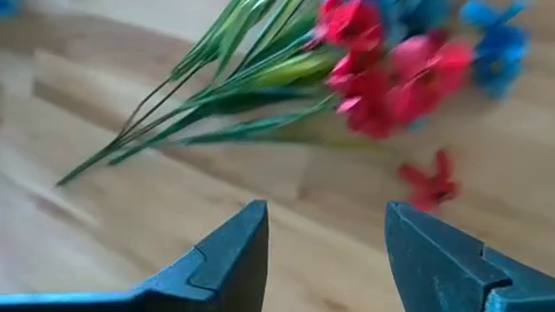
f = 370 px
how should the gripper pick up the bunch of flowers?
gently, by the stems
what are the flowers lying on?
they're lying on a light wooden surface.
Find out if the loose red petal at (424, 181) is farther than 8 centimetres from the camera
Yes
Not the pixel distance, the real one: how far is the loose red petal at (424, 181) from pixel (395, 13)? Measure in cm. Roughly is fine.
9 centimetres
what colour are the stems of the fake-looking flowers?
green
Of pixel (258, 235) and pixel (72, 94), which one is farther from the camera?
Pixel (72, 94)
